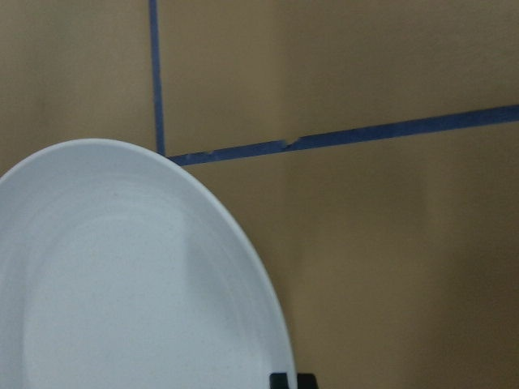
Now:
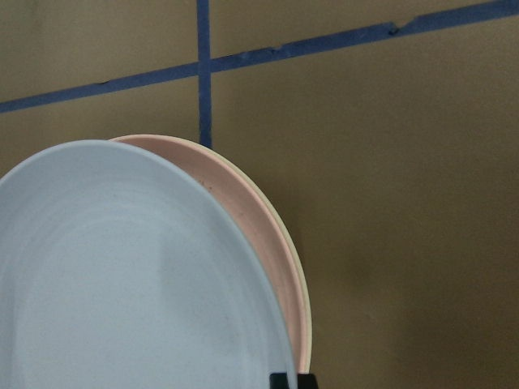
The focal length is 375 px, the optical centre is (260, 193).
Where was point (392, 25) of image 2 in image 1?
[284, 142]
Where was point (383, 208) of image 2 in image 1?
[281, 278]
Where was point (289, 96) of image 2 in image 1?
[218, 190]
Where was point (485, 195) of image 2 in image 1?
[347, 273]
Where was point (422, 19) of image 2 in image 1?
[303, 139]
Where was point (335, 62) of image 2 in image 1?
[248, 167]
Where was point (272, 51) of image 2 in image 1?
[206, 155]
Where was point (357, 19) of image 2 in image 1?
[261, 136]
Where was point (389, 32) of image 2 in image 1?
[283, 147]
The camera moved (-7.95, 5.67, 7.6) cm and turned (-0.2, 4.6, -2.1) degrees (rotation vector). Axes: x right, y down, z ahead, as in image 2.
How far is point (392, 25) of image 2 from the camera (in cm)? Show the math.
In image 1: (284, 142)
Lens distortion: small
Corrected for the turn = (284, 142) rotated by (0.2, -4.6, 2.1) degrees = (256, 141)
Disparity in x = 256 - 392 = -136 px
Pixels from centre = 256 - 260 = -4 px
Depth = (focal length * move right - pixels from centre * move ahead) / disparity = (375 * (-7.95) - (-4) * 7.6) / (-136) = (-2981.25 - (-30.4)) / (-136) = -2950.85 / (-136) = 21.7 cm
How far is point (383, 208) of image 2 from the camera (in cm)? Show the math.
In image 1: (281, 278)
Lens distortion: small
Corrected for the turn = (281, 278) rotated by (0.2, -4.6, 2.1) degrees = (248, 277)
Disparity in x = 248 - 383 = -135 px
Pixels from centre = 248 - 260 = -12 px
Depth = (focal length * move right - pixels from centre * move ahead) / disparity = (375 * (-7.95) - (-12) * 7.6) / (-135) = (-2981.25 - (-91.2)) / (-135) = -2890.05 / (-135) = 21.4 cm
